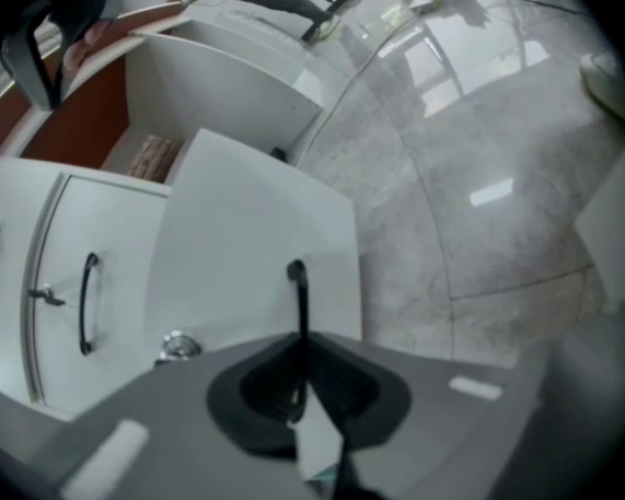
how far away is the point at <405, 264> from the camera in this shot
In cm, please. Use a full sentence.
The point at <405, 264> is at a depth of 22.2 cm.
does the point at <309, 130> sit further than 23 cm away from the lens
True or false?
true
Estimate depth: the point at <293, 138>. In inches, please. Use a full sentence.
The point at <293, 138> has a depth from the camera of 24.5 in.
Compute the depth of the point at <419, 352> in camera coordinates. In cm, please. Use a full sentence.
From the viewpoint of this photo, the point at <419, 352> is 17.6 cm away.
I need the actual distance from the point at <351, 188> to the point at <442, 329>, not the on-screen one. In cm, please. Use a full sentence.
As the crow flies, the point at <351, 188> to the point at <442, 329> is 29.1 cm.
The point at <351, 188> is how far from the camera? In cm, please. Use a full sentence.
The camera sees the point at <351, 188> at a depth of 33.1 cm.
